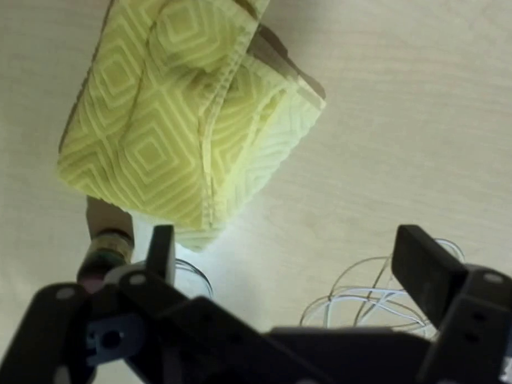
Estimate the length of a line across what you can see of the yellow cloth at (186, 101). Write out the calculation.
Actual span ≈ 19.6 cm
Opposite edges: (96, 54), (287, 154)
Span in the image = √((287 - 96)² + (154 - 54)²) = 216 px
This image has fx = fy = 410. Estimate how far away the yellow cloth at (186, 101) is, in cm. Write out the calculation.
Depth = focal length · actual span / span in the image = 410 · 19.6 / 216 = 37.2 cm
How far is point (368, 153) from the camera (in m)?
0.416
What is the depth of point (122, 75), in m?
0.348
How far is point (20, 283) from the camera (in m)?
0.479
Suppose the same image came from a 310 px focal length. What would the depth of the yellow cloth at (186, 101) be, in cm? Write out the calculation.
Depth = focal length · actual span / span in the image = 310 · 19.6 / 216 = 28.1 cm
